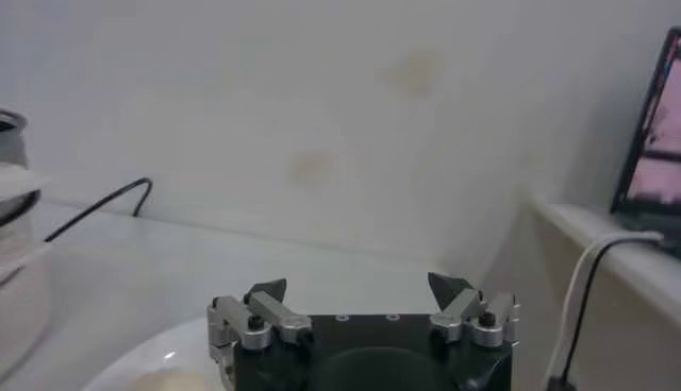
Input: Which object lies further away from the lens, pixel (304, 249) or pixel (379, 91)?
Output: Pixel (304, 249)
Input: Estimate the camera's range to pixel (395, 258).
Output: 66 cm
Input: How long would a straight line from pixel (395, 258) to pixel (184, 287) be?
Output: 36 cm
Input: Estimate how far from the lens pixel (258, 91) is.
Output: 57 cm
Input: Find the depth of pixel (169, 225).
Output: 65 cm
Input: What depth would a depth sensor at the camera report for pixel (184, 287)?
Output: 49 cm
